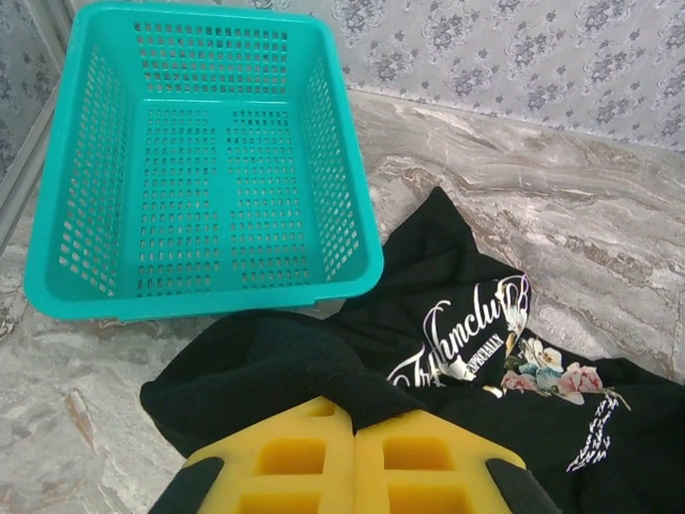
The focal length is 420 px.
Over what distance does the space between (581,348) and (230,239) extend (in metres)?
0.405

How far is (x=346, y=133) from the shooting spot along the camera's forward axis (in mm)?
408

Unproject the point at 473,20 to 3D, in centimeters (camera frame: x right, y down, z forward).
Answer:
(15.7, -29.5, 51.9)

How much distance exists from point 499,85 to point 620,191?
0.760 feet

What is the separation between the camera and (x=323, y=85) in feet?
1.520

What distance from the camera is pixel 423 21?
52.3 cm

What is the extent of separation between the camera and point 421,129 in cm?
58.2

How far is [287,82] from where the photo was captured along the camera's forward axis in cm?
52.6

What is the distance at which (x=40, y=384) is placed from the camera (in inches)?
13.86

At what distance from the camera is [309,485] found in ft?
0.191

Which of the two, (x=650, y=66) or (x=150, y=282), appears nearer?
(x=150, y=282)

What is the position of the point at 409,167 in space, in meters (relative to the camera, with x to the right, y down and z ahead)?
(0.080, -0.117, 0.544)

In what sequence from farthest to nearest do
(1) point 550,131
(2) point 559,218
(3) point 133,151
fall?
(1) point 550,131 → (2) point 559,218 → (3) point 133,151

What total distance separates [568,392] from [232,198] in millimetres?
408

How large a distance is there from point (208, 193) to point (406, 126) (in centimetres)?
28.3

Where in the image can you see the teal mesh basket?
(337, 193)

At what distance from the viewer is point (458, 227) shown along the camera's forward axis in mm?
489
